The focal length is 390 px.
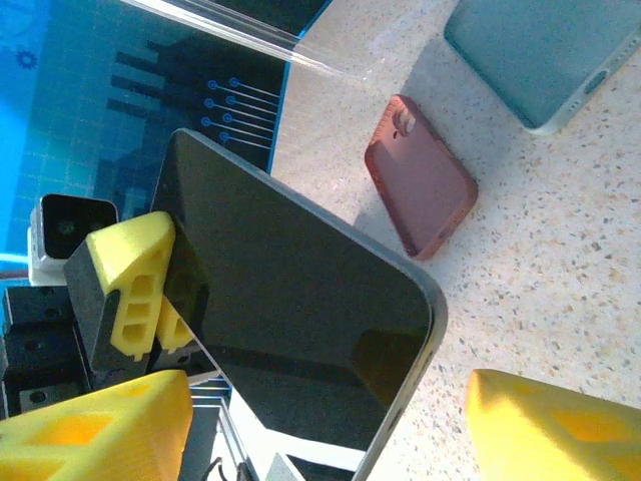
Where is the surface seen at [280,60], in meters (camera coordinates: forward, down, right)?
(0.815, -0.384, -0.086)

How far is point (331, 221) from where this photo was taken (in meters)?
0.106

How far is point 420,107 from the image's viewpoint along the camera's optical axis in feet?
1.102

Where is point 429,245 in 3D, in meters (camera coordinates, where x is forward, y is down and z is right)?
(0.284, 0.000, 0.078)

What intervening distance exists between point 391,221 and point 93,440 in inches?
12.02

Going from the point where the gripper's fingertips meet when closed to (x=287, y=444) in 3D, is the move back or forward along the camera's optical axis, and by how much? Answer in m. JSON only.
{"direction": "forward", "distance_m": 0.020}

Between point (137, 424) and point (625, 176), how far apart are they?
0.212m

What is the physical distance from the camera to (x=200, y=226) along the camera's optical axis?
15.2cm

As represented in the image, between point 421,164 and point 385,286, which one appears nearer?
point 385,286

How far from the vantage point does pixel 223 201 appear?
0.141 meters

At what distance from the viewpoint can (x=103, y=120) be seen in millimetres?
694

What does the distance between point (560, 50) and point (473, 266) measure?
0.132 m

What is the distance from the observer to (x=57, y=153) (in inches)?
26.31

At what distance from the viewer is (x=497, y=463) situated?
0.078 meters

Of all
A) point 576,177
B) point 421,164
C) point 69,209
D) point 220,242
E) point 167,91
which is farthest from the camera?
point 167,91

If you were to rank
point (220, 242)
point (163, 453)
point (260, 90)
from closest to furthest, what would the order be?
point (163, 453) < point (220, 242) < point (260, 90)

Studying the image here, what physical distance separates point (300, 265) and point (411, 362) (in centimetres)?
4.1

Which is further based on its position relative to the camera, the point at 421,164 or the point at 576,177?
the point at 421,164

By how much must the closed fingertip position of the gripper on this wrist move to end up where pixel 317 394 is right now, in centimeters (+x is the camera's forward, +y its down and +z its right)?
(1.3, 0.6, -0.2)

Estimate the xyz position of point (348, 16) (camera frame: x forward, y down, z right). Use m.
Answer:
(0.526, -0.308, 0.035)

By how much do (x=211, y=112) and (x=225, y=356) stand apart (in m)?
0.720

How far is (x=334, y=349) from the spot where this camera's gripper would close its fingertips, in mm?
12

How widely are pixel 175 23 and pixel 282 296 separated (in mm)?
795

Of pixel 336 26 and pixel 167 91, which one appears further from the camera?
pixel 167 91

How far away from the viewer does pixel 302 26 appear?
74.5 centimetres

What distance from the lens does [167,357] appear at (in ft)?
0.625

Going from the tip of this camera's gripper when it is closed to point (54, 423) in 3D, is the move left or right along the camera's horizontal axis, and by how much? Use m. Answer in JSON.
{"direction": "left", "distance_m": 0.049}
